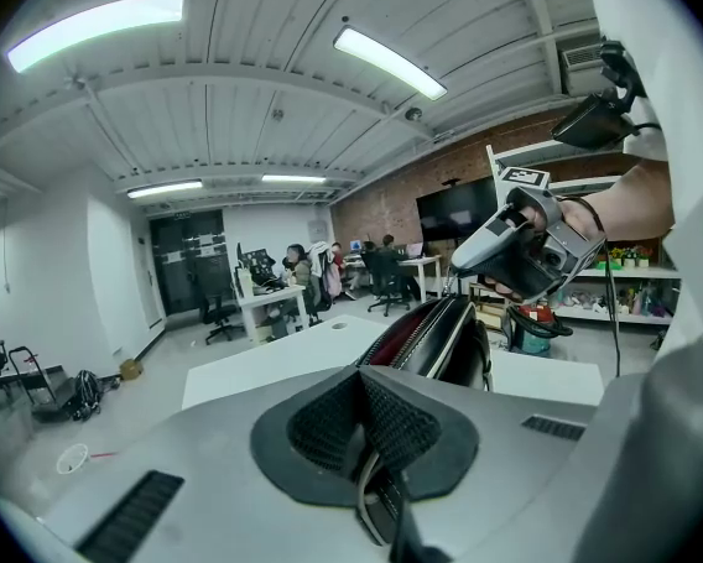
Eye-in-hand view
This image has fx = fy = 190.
> Would you say the spot at (465, 201) lies more than 3 m from where the camera is?
no
> Would you say the spot at (208, 391) lies more than 0.2 m from where the camera is?
yes
> Would you say the spot at (313, 255) lies more than 4 m from where the camera is?
no
> Would you say the spot at (191, 313) lies more than 2 m from where the camera is?
yes
> Would you say the spot at (318, 234) lies more than 2 m from where the camera is?
yes
